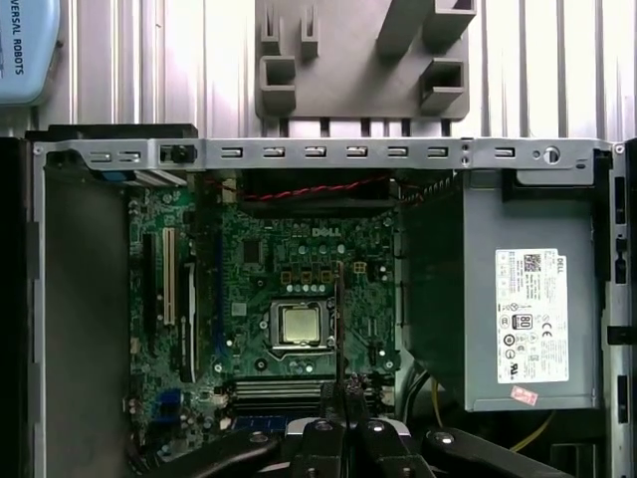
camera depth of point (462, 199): 23 cm
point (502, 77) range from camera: 39 cm
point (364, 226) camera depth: 37 cm
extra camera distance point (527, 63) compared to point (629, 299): 17 cm
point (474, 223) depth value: 23 cm
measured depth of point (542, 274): 23 cm
